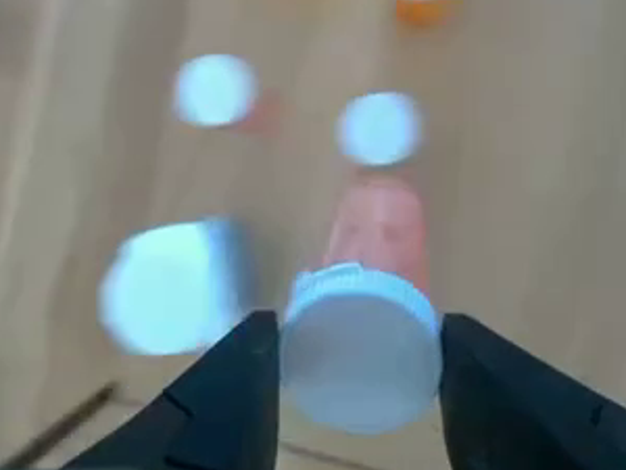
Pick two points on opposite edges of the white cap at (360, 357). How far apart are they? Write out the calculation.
Physical size ≈ 2.6 cm
Edges: (360, 266), (360, 433)
Apparent size = 433 - 266 = 167 px
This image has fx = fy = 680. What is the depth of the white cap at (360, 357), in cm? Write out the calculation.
Depth = focal length · physical size / apparent size = 680 · 2.6 / 167 = 10.6 cm
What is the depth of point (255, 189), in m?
0.32
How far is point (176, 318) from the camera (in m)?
0.24
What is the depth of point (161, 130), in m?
0.37
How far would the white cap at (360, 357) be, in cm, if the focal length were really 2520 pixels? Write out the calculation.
Depth = focal length · physical size / apparent size = 2520 · 2.6 / 167 = 39.2 cm
